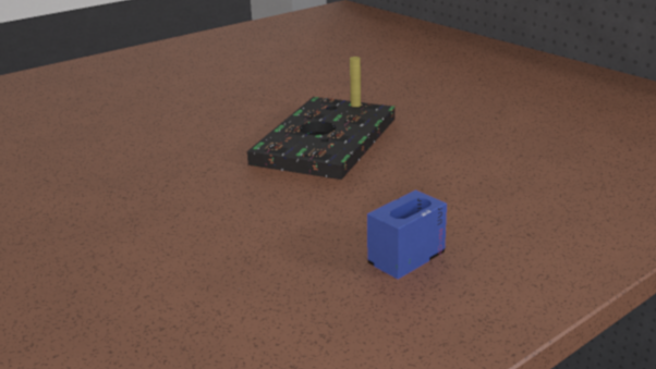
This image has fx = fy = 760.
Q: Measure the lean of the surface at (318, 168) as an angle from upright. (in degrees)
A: About 1°
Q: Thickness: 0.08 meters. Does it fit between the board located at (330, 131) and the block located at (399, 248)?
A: Yes
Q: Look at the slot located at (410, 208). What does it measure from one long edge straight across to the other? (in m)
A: About 0.02 meters
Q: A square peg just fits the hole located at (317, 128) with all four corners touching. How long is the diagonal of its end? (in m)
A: About 0.04 meters
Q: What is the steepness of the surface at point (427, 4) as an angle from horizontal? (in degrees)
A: About 90°
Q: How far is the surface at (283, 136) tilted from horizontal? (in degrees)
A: About 0°
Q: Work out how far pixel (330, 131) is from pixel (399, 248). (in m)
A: About 0.32 meters
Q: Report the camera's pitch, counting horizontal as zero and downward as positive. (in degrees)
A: About 27°
